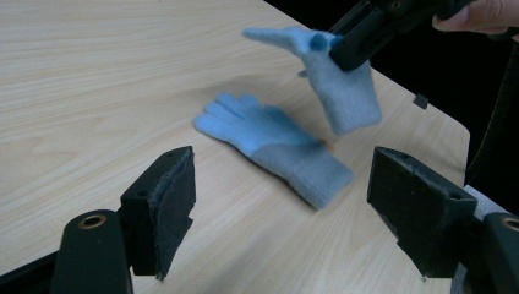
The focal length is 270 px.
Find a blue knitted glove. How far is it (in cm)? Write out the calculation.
Location: (255, 126)
Endpoints: (213, 102), (341, 187)
Size in the image = sqrt((341 - 213)^2 + (187 - 102)^2) = 154 px
Real size: about 12.8 cm
Depth = focal length * real size / size in the image = 270 * 12.8 / 154 = 22.4 cm
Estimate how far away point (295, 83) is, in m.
0.323
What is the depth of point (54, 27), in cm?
24.7
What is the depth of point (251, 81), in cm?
29.4
